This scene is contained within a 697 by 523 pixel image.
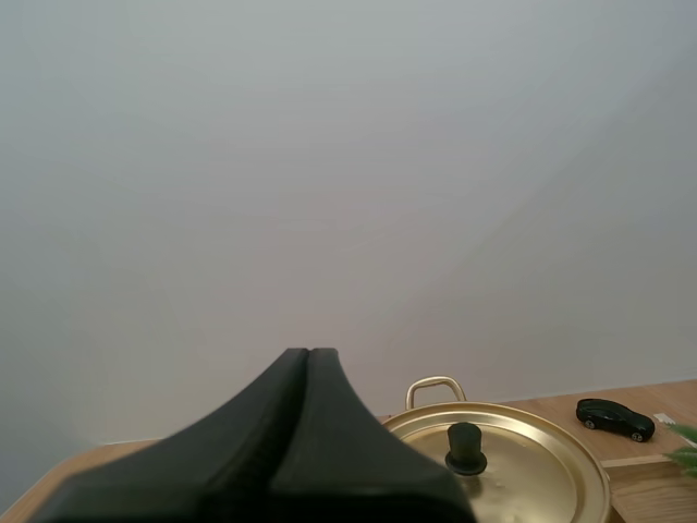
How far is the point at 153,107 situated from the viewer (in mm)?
436

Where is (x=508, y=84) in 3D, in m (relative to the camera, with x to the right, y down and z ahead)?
(0.158, -0.183, 0.438)

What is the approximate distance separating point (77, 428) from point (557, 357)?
587mm

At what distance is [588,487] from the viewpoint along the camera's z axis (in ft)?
0.853

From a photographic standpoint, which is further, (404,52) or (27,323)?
(27,323)

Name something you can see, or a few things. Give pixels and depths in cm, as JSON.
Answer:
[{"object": "pot", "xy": [512, 471], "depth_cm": 28.3}]

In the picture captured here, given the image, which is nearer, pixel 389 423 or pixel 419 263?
pixel 389 423

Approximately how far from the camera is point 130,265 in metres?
0.472

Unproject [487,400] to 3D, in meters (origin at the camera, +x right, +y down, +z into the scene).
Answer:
(0.158, 0.169, 0.508)

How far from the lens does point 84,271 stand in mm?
473

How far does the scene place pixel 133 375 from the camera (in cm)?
50.1

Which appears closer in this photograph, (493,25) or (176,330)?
(493,25)

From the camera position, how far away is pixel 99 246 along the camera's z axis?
0.467 meters

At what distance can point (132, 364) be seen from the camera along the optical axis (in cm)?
49.8

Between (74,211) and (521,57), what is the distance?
1.651 feet

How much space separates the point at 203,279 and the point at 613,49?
50.2 centimetres

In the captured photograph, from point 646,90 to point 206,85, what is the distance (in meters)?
0.459

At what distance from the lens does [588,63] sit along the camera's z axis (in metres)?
0.435
